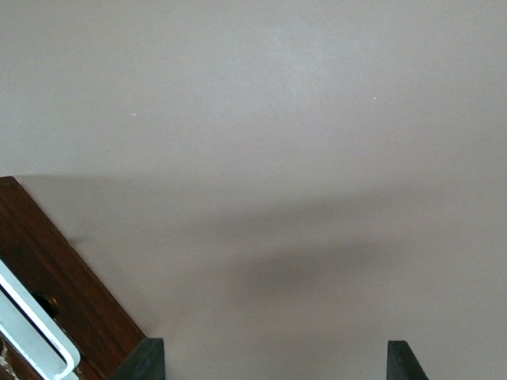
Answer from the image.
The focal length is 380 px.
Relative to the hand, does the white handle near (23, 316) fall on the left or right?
Left.

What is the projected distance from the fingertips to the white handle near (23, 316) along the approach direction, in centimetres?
23.1 cm.

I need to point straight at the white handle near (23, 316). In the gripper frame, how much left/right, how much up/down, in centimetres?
28.6 cm to the left; 10.7 cm down.

